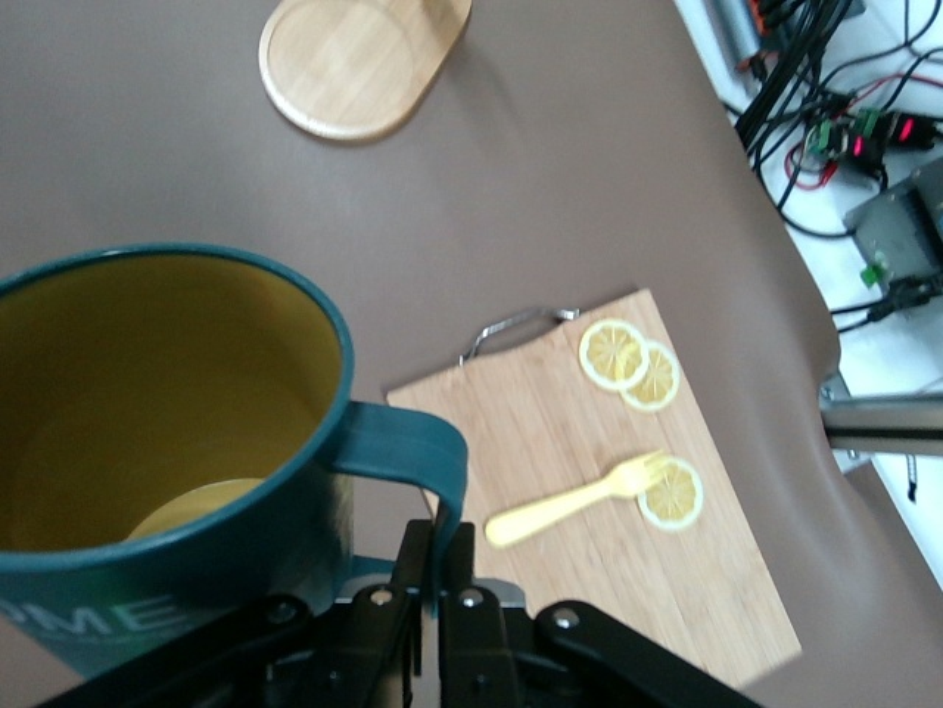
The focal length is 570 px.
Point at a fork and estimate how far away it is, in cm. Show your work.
Position in the image: (640, 472)
Edges: (486, 538), (662, 465)
Size in the image = √((662 − 486)² + (538 − 465)²) = 191 px
Real size ≈ 15.4 cm
Depth = focal length × real size / size in the image = 570 × 15.4 / 191 = 46.0 cm
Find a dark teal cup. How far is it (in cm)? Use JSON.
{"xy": [171, 372], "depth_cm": 15.4}
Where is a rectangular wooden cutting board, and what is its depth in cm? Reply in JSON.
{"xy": [545, 431], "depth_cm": 45.8}
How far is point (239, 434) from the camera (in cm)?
17.9
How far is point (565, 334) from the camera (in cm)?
46.9
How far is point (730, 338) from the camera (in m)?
0.505
